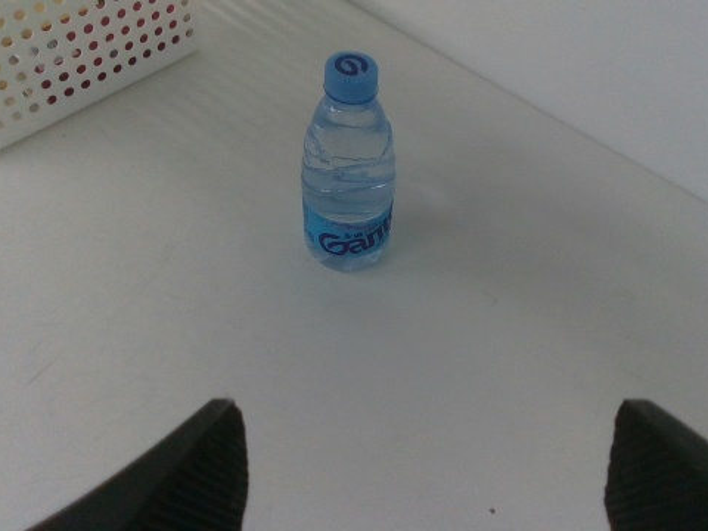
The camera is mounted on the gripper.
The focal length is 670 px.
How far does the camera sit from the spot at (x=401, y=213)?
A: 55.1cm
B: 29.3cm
A
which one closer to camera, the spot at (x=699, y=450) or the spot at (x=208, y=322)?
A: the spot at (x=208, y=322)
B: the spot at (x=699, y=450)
B
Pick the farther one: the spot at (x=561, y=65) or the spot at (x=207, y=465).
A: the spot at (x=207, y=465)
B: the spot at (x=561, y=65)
B
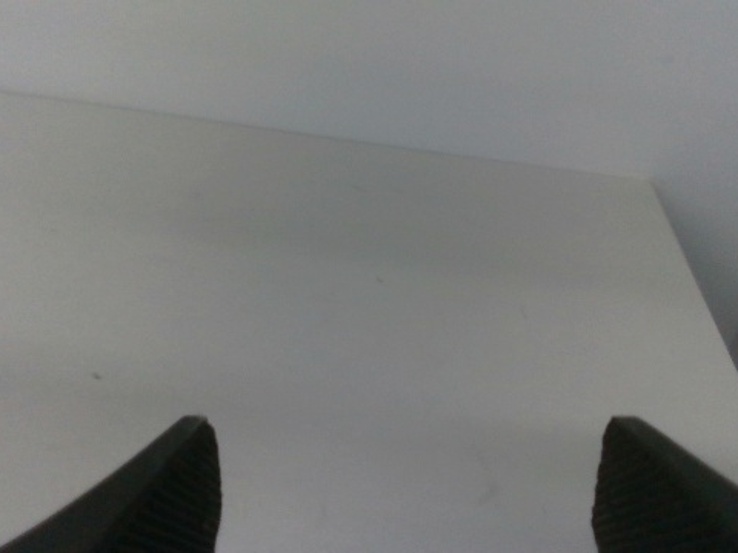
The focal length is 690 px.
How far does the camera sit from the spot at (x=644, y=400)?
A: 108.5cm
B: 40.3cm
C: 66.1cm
B
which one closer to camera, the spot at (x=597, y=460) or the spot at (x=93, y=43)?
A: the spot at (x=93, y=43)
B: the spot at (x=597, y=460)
B
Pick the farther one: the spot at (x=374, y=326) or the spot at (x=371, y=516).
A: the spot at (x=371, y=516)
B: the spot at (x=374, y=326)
B
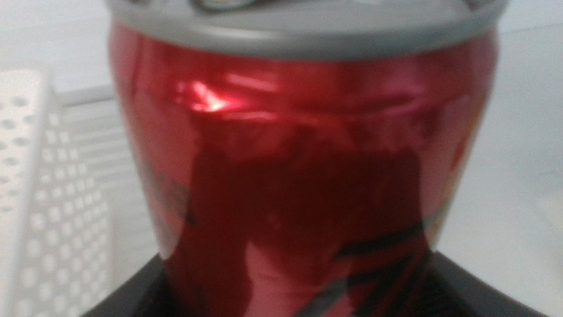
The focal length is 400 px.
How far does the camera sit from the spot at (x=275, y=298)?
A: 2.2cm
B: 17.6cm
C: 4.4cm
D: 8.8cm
B
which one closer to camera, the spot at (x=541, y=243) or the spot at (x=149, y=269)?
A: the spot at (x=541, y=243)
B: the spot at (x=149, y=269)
B
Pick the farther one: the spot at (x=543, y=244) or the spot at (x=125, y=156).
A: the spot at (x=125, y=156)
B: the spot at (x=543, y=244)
A
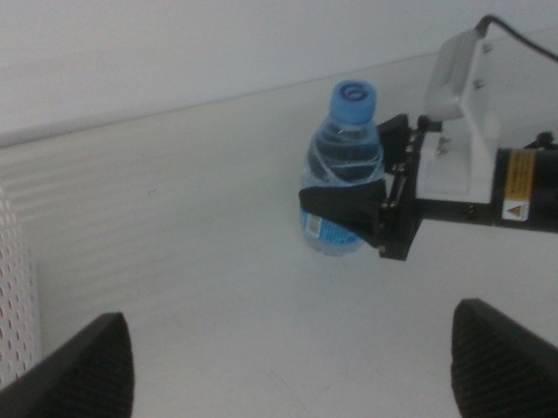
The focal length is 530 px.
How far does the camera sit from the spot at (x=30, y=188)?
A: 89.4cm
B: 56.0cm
B
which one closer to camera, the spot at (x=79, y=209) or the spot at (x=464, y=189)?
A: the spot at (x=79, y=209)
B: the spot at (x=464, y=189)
B
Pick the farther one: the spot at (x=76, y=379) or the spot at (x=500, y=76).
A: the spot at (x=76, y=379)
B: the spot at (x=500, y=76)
B
